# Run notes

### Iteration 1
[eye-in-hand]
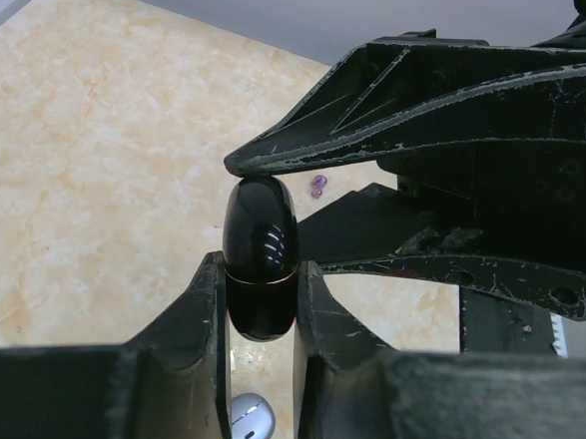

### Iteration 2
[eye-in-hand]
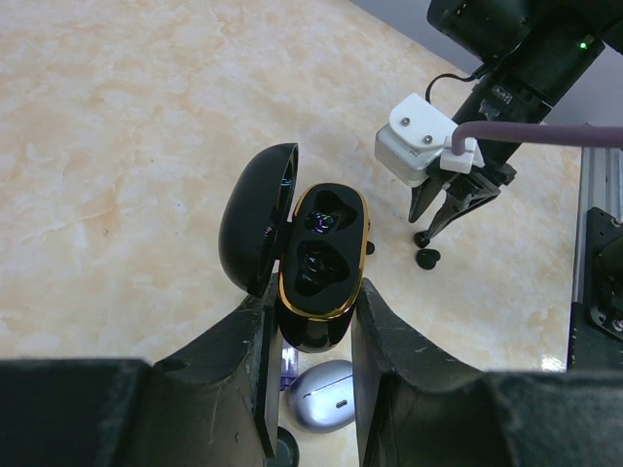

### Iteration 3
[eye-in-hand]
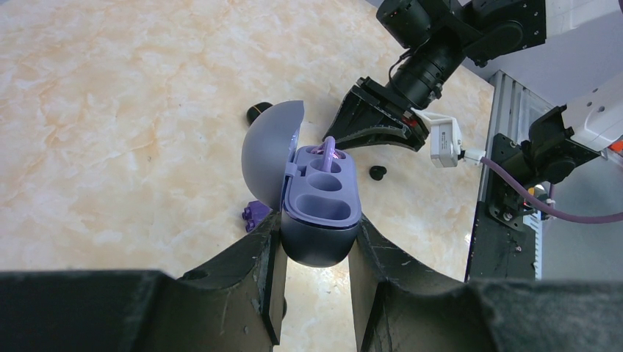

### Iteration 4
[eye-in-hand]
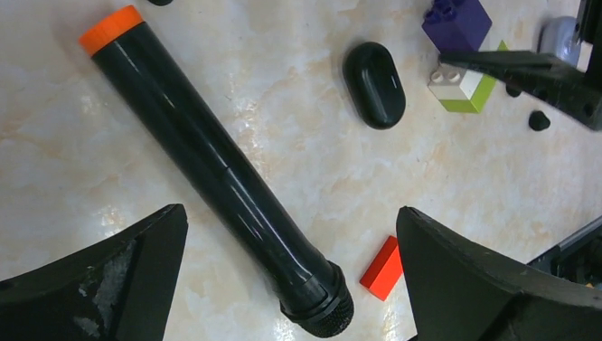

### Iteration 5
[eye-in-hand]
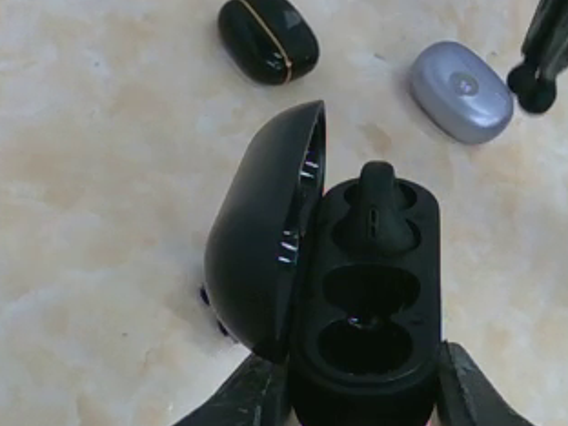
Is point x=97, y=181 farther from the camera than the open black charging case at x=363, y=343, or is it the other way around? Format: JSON {"value": "point x=97, y=181"}
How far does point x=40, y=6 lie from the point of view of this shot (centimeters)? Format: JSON {"value_cm": 40.8}
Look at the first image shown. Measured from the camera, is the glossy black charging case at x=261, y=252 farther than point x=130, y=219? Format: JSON {"value": false}
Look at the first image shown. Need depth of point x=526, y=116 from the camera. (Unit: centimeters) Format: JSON {"value_cm": 12.7}
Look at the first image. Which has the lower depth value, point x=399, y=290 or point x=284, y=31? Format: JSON {"value": "point x=399, y=290"}
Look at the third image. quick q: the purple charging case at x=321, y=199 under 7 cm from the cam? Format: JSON {"value": false}
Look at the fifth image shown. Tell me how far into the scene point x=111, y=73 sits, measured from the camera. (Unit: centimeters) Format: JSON {"value_cm": 40.2}
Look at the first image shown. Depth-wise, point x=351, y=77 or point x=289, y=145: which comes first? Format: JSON {"value": "point x=289, y=145"}
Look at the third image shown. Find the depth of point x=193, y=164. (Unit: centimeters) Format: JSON {"value_cm": 38.4}
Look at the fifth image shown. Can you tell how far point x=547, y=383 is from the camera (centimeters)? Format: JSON {"value_cm": 38.7}
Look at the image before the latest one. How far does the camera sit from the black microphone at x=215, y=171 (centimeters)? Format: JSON {"value_cm": 21.3}
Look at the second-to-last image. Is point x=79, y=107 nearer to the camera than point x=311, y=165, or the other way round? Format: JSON {"value": "point x=79, y=107"}
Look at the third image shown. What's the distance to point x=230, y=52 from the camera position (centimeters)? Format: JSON {"value_cm": 48.4}
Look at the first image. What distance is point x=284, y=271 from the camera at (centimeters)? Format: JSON {"value_cm": 11.9}
